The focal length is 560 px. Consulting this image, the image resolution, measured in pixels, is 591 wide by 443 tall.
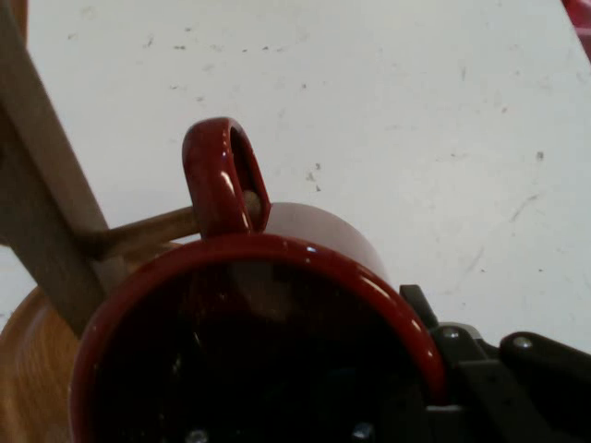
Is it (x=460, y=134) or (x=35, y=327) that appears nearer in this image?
(x=35, y=327)

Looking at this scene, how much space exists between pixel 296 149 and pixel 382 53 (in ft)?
0.428

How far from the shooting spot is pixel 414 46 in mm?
478

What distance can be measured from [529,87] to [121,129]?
12.63 inches

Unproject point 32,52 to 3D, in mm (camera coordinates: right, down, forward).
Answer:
(-220, -141, 470)

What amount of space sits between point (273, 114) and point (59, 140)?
0.893ft

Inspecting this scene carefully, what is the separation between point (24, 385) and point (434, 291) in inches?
9.25

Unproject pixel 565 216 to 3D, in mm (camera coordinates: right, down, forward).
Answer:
(180, -3, 377)

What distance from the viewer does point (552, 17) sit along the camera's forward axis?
50.1 centimetres

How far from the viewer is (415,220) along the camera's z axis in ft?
1.227

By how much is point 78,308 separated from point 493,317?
0.233m

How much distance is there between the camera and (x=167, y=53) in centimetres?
47.2

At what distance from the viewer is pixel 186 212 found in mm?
187

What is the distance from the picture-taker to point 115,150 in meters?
0.409

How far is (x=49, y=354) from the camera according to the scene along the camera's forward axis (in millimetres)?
303

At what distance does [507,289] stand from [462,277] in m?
0.027

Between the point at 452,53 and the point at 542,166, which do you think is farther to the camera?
the point at 452,53

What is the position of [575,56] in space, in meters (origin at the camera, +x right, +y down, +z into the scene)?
(0.234, -0.138, 0.472)

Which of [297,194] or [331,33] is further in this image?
[331,33]

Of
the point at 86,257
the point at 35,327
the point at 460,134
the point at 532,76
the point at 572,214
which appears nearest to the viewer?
the point at 86,257

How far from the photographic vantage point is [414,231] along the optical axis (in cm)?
36.9

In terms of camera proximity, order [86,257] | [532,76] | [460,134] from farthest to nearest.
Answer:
[532,76] → [460,134] → [86,257]

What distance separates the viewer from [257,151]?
1.340ft
